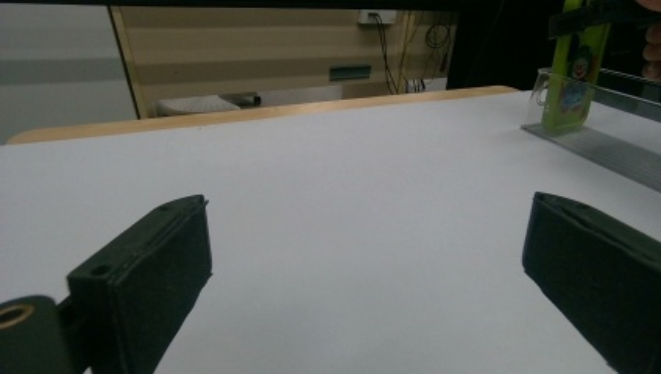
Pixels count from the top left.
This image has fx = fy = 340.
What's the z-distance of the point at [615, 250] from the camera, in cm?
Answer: 6.7
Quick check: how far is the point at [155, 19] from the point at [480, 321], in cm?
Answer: 137.7
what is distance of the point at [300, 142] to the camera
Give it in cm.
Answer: 36.6
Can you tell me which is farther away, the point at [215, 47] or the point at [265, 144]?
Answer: point at [215, 47]
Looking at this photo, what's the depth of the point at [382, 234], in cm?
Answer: 24.2
